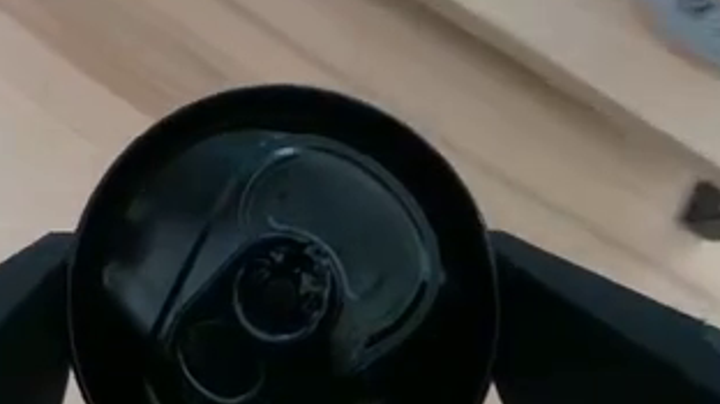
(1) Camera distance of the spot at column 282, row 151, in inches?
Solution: I'd say 3.9 inches.
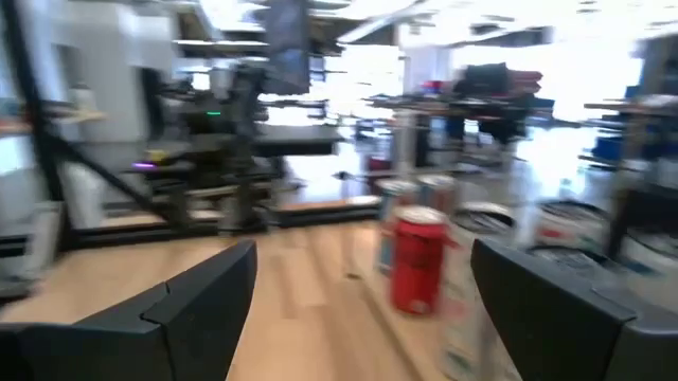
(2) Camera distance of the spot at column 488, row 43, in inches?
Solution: I'd say 185.8 inches.
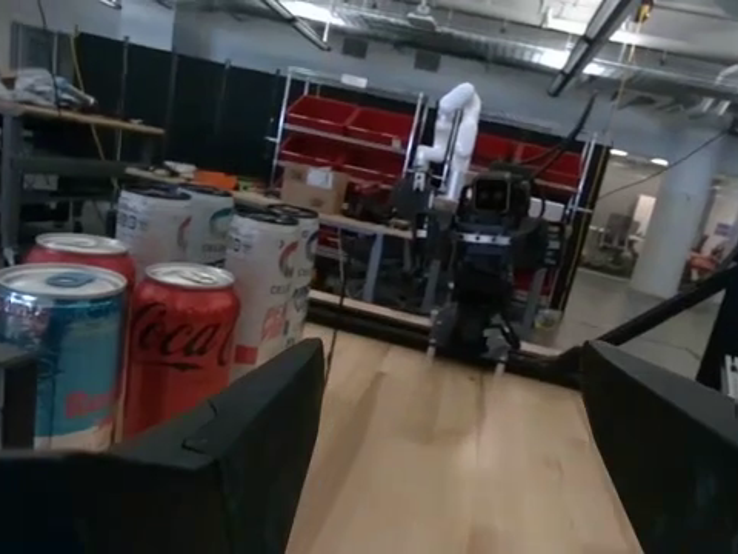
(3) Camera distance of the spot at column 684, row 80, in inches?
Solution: I'd say 164.2 inches.
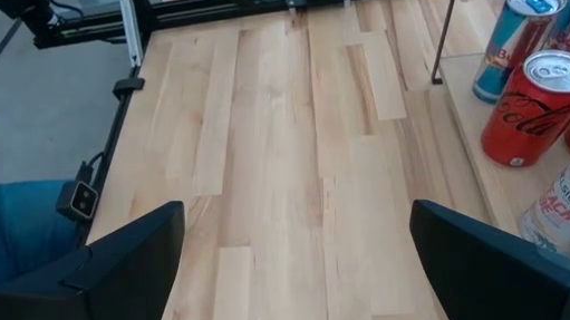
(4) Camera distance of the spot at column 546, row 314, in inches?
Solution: I'd say 2.6 inches.
